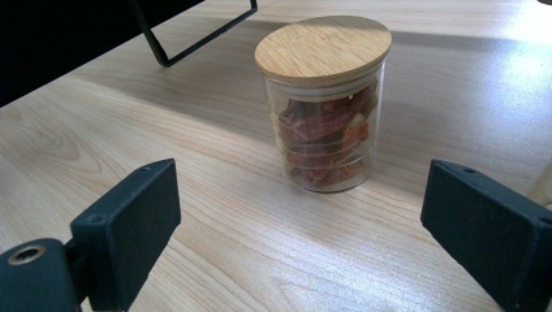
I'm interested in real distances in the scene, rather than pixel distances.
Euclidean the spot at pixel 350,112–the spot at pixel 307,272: 7.9 centimetres.
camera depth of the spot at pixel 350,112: 12.6 centimetres.
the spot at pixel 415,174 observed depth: 16.6 centimetres.
